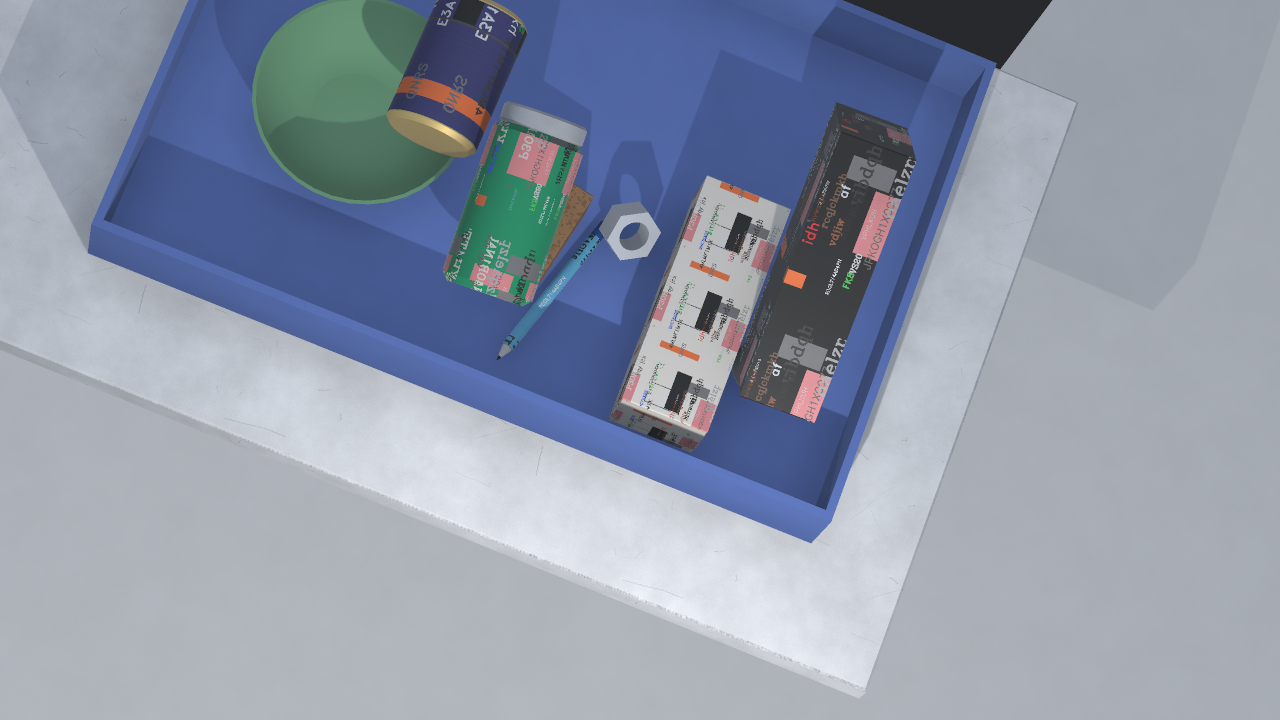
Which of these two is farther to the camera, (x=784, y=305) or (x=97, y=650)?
(x=97, y=650)

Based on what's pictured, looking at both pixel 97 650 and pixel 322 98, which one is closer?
pixel 322 98

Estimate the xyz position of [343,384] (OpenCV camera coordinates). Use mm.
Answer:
(-228, 19, 3108)

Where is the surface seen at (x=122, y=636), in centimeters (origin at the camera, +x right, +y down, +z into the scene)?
(-50.4, 26.9, 394.0)

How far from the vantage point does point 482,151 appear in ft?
10.410

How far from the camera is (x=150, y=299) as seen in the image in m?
3.100

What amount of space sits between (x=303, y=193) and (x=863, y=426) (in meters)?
0.470

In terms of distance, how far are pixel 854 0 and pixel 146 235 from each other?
106.2 centimetres

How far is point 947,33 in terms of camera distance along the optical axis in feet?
12.958

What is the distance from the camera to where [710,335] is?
309.5cm

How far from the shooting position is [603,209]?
317.7 cm

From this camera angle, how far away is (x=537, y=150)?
303.4 cm

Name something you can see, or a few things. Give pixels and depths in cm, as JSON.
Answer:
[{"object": "pen", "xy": [551, 291], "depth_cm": 314.2}, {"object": "can", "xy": [457, 75], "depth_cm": 306.0}]

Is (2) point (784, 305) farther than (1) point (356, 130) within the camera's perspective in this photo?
No

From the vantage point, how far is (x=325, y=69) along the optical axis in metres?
3.164

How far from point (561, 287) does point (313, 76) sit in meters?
0.255

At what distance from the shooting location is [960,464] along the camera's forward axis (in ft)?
13.547

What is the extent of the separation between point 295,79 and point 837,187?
47.2cm
